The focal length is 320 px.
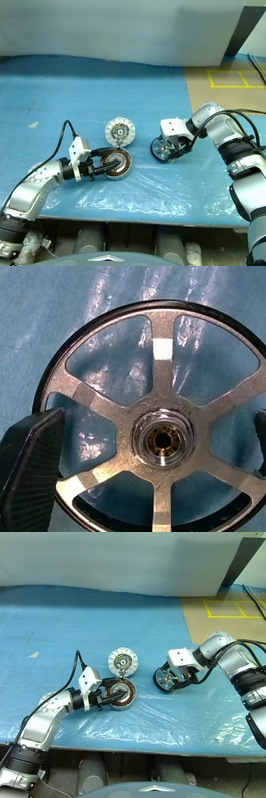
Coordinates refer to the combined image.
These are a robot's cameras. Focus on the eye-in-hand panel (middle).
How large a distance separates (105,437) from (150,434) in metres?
0.033

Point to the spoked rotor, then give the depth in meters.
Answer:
[164,437], 0.098 meters

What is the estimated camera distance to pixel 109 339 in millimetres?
127

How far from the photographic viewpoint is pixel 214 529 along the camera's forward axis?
0.106m

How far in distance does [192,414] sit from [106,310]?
57 millimetres

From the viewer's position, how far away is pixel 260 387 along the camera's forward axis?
0.316ft

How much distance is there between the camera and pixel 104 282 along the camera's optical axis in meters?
0.127

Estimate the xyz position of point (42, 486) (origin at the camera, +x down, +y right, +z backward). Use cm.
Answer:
(2.2, -2.2, -7.8)

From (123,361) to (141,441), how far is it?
43mm

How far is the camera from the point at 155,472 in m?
0.096

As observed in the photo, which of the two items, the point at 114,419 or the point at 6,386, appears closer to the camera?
the point at 114,419

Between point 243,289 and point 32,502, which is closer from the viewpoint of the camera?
point 32,502

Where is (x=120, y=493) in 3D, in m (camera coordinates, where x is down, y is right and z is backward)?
(0.036, -0.005, -0.121)

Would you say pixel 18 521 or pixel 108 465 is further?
pixel 108 465

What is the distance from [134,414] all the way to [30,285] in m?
0.074

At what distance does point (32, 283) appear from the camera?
12.7 centimetres

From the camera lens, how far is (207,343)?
12.7 centimetres

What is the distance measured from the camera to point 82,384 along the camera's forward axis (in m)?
0.097
